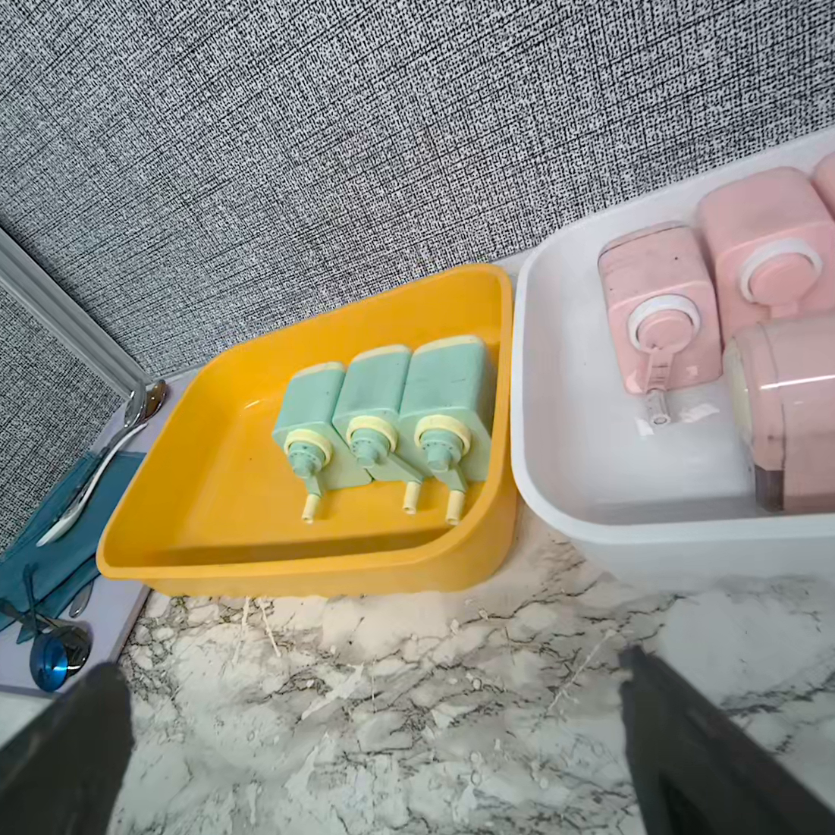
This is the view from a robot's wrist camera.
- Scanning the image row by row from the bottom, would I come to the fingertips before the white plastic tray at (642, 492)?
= yes
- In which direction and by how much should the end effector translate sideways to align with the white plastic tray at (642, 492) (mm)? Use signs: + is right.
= 158
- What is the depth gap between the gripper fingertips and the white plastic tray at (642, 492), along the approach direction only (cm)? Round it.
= 19
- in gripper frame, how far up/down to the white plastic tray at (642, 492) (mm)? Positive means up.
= -90
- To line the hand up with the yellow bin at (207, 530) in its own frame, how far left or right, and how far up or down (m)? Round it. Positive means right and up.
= [-0.17, -0.24]
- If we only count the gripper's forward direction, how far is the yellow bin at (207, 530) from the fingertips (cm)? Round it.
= 33
